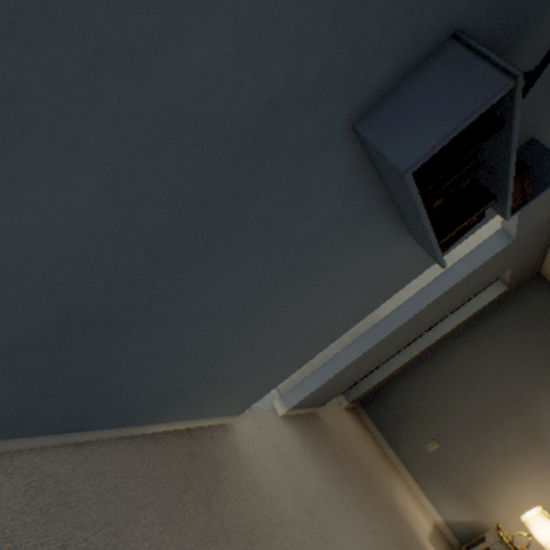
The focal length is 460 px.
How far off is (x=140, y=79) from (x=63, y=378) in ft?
3.19

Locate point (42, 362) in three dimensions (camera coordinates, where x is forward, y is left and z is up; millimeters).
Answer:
(1203, 647, -242)

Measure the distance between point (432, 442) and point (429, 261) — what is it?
339 centimetres

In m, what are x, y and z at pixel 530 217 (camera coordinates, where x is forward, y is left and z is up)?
(3.01, -1.57, 0.36)

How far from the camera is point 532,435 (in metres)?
4.89

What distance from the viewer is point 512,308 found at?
5.20 metres

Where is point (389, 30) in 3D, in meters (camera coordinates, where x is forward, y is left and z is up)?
(0.99, -0.24, 0.52)

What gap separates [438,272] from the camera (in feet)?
11.4

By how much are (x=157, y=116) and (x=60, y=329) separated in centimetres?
64

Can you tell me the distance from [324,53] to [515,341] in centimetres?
497

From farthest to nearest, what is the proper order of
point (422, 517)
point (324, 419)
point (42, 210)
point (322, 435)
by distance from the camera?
1. point (422, 517)
2. point (324, 419)
3. point (322, 435)
4. point (42, 210)

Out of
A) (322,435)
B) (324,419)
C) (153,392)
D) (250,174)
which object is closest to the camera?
(250,174)

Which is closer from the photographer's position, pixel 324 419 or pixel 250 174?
pixel 250 174

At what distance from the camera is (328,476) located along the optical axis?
3.59 metres

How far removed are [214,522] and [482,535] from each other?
12.3 ft

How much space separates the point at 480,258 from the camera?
330 cm

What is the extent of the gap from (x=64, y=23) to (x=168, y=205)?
456 mm

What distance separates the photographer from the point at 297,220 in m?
1.39

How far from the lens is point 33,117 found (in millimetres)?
675

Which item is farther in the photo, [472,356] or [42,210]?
[472,356]

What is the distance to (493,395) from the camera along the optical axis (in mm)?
5091

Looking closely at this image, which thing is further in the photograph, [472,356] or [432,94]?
[472,356]

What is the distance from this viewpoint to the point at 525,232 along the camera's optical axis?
3.28m
